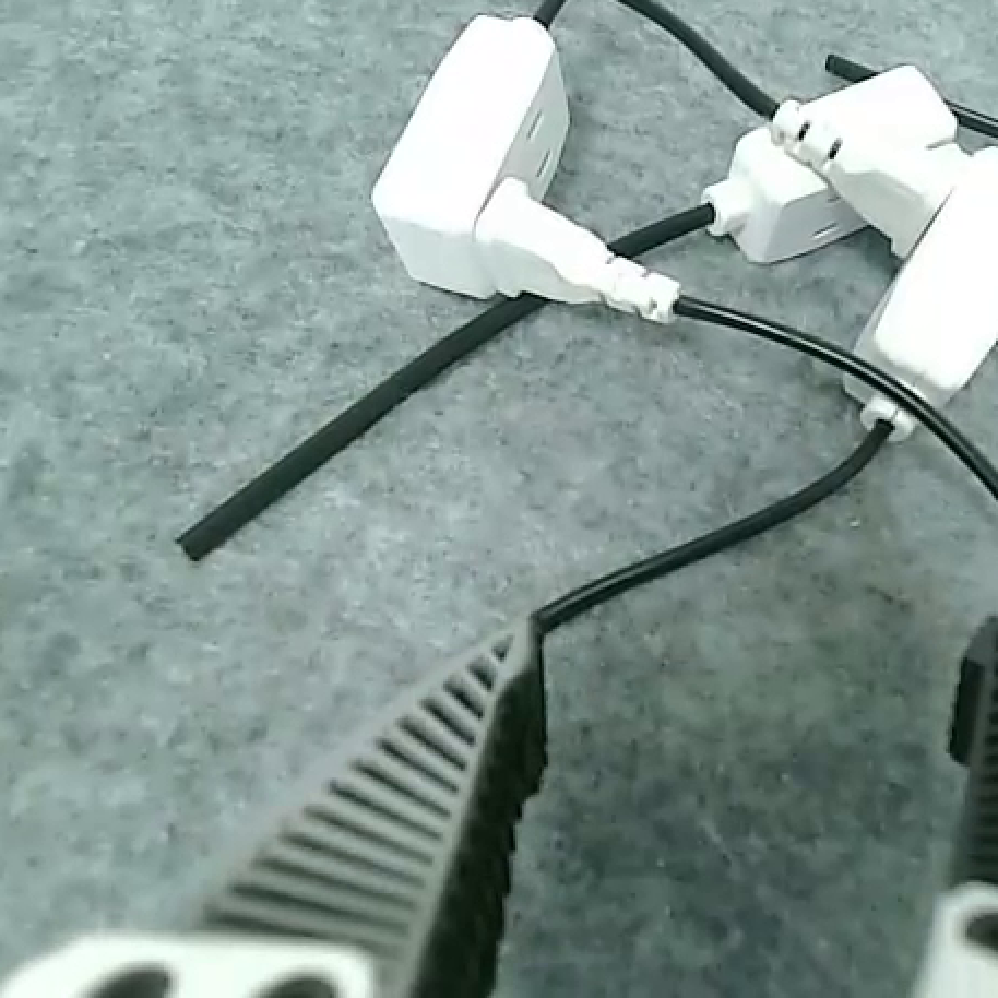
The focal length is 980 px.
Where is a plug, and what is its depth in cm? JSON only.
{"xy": [490, 123], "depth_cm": 18.5}
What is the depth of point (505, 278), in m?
0.19
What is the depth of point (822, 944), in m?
0.16
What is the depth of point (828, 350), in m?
0.18
